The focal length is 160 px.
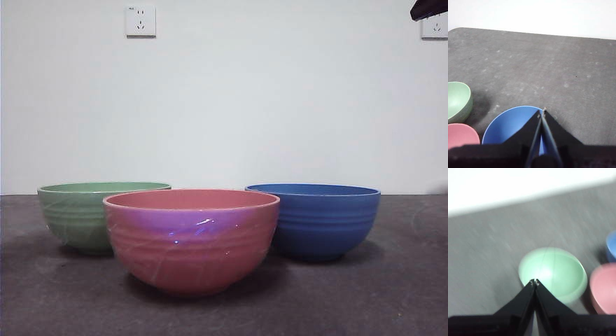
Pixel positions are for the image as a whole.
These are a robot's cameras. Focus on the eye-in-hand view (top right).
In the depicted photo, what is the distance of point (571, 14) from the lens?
2.251ft

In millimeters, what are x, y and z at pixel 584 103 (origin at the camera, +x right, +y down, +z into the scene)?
(148, 56, 435)

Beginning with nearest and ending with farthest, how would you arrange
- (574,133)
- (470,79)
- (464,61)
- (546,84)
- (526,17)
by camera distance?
(574,133)
(546,84)
(470,79)
(464,61)
(526,17)

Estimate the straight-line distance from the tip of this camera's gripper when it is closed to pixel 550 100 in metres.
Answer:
0.330

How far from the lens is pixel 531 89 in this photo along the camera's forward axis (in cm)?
50.6

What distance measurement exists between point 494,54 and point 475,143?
44.9 cm

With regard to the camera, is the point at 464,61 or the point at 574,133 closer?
the point at 574,133

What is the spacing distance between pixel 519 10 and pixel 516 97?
48.5 centimetres

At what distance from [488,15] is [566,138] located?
89.9cm

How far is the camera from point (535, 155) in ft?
0.312

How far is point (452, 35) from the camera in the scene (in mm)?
898

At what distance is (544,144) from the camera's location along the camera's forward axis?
110 mm

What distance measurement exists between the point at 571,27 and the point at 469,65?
475mm

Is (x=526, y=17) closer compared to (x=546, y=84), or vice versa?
(x=546, y=84)

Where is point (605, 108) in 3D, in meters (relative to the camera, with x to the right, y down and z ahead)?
(0.197, 0.067, 0.412)

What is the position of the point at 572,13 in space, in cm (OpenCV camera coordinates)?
(17.5, -30.9, 68.1)

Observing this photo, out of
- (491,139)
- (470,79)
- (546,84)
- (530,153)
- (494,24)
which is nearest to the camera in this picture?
(530,153)

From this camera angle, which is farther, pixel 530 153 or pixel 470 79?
pixel 470 79

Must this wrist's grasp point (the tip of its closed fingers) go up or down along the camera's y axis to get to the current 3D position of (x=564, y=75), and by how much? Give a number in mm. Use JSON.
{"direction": "up", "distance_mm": 54}

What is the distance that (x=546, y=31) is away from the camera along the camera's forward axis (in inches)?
30.93

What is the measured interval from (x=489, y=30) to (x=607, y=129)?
2.566 feet

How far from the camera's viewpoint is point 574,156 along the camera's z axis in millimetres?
53

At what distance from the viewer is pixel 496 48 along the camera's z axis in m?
0.734

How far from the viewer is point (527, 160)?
7.2cm

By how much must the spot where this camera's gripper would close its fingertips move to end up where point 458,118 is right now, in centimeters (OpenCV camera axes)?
(-18.3, 5.6, 25.5)

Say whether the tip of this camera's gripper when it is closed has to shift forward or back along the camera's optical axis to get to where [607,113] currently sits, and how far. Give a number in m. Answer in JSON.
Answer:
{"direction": "forward", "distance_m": 0.267}
